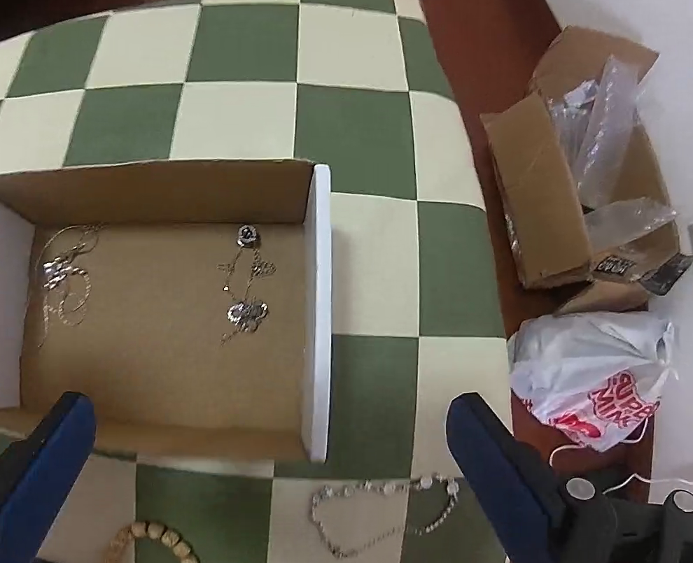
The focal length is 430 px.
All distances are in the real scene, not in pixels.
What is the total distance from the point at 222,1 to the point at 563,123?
2.136 ft

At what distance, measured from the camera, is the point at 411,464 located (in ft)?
0.737

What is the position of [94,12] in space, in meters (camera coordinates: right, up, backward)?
(-0.574, 0.656, -0.755)

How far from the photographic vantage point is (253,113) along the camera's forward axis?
0.254 metres

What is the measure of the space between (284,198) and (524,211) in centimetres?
54.6

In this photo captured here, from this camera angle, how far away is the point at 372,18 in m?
0.286

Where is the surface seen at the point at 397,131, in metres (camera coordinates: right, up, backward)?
(0.035, 0.095, -0.265)

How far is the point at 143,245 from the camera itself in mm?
226

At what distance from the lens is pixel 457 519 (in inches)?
8.73

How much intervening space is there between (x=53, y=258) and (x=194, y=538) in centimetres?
18.5

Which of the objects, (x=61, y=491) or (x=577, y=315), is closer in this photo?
(x=61, y=491)

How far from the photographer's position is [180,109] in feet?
0.815

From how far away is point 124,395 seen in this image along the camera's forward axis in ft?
0.680

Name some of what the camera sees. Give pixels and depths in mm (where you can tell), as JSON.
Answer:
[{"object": "open carton", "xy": [553, 190], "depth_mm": 596}, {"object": "counter", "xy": [245, 64], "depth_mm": 262}, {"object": "thin chain necklace", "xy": [66, 281]}, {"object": "plastic bag", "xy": [595, 379], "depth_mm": 562}, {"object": "silver bracelet", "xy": [381, 512]}]

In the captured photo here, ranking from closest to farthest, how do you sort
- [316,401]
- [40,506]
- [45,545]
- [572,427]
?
[40,506], [316,401], [45,545], [572,427]

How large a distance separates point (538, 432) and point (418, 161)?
623 millimetres

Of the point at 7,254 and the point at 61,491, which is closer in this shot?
the point at 61,491

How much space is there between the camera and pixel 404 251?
9.80 inches
